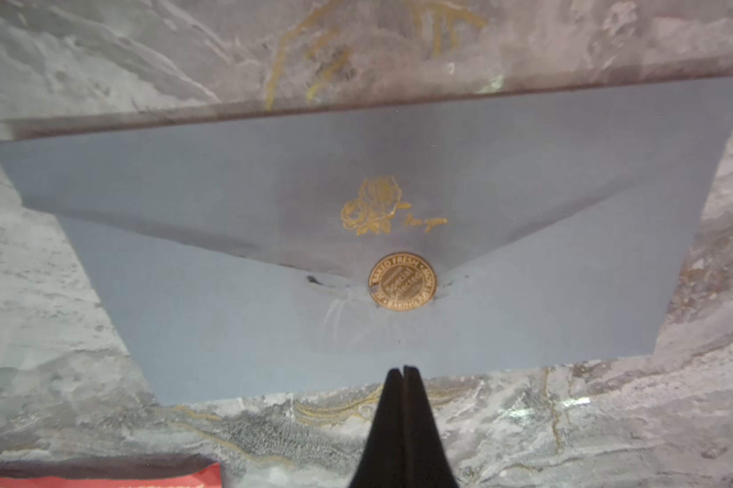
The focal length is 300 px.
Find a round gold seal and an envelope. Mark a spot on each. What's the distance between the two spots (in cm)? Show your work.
Round gold seal: at (403, 282), depth ≈ 11.3 cm
Envelope: at (230, 226), depth ≈ 10.1 cm
Gap across the image ≈ 6.2 cm
Depth gap = 11.3 − 10.1 = 1.2 cm
Straight-line distance = √(gap across the image² + depth gap²) = √(6.2² + 1.2²) = 6.3 cm
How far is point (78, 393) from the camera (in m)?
0.127
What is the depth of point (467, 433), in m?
0.154
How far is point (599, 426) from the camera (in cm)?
15.9
